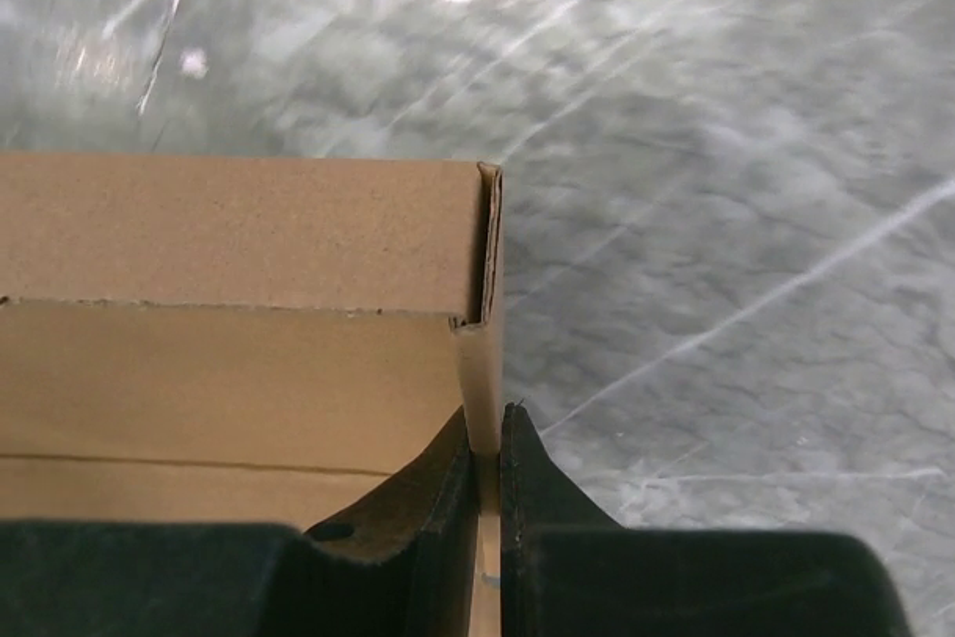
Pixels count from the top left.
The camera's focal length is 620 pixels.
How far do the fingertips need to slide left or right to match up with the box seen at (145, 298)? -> 43mm left
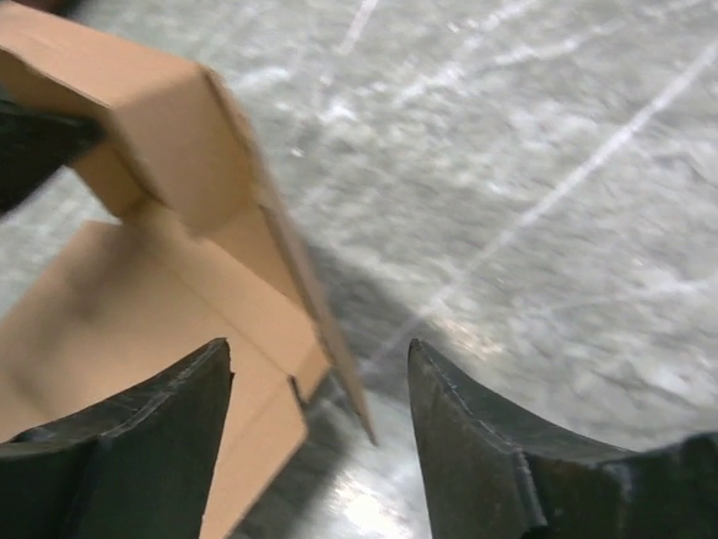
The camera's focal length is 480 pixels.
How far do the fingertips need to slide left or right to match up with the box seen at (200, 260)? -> 75mm left
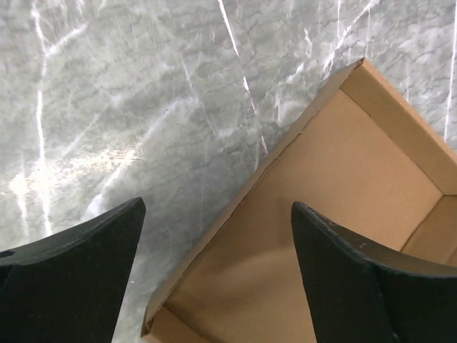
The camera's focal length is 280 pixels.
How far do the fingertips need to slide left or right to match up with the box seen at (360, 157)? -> 103mm right
